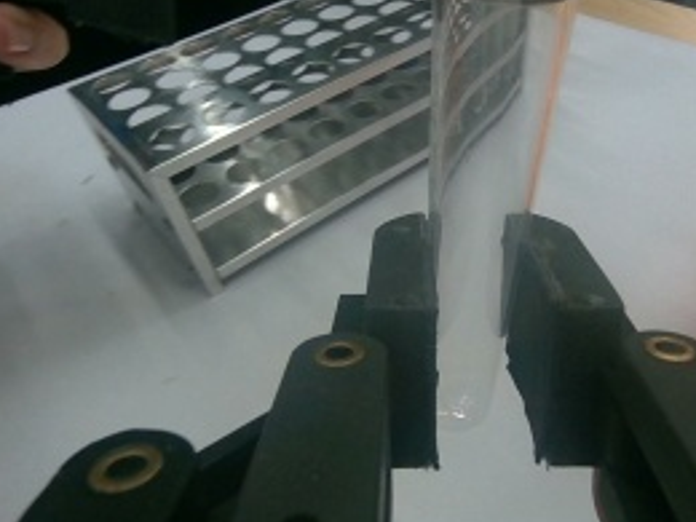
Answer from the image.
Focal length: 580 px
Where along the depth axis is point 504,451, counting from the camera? around 20 cm
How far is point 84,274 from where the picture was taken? around 31 cm
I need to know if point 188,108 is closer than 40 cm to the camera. yes
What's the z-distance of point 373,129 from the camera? around 29 cm
